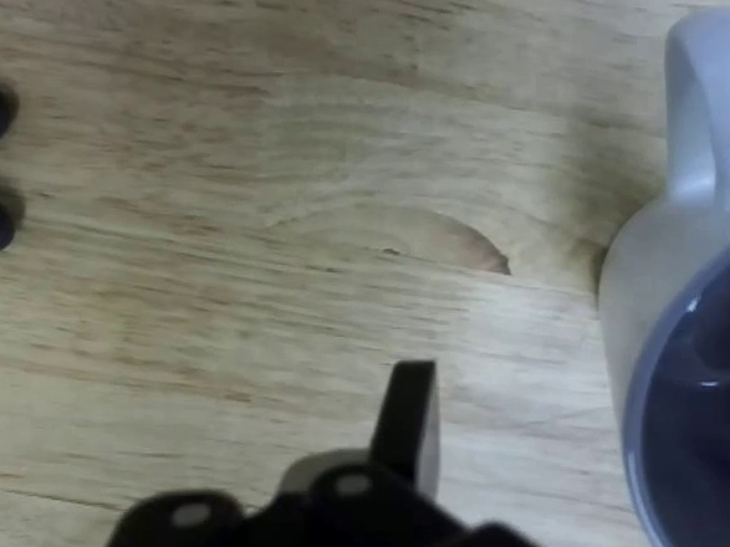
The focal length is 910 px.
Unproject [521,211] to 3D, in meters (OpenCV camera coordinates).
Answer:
(0.049, -0.019, 0.280)

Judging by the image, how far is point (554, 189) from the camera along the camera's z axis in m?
0.28

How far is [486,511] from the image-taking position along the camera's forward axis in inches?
11.83

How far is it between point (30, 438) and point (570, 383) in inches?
6.96

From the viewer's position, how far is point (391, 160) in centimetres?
28.3

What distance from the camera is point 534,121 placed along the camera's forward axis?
0.898 ft

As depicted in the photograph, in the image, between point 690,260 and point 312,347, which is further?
point 312,347

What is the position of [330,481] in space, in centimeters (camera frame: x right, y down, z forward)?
(-0.4, 2.6, 11.7)

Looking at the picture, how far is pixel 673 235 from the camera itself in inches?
7.67

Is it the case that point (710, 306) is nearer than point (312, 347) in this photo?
Yes

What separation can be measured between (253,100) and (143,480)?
13.0 centimetres

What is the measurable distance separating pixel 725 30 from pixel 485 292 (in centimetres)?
13.2

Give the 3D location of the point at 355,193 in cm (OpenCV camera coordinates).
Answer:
(-0.2, -2.5, 28.7)

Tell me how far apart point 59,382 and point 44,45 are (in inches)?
4.14

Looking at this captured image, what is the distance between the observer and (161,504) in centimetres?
11.3

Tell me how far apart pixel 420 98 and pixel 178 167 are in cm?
7.8

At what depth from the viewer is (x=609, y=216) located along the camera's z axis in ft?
0.90

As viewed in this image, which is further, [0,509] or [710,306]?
[0,509]

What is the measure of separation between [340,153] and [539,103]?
0.06m

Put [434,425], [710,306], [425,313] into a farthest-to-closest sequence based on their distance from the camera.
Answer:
[425,313] > [710,306] > [434,425]

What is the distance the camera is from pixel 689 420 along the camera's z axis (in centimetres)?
25.4

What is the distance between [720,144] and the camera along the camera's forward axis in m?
0.17

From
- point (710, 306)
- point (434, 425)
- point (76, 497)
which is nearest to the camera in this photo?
point (434, 425)
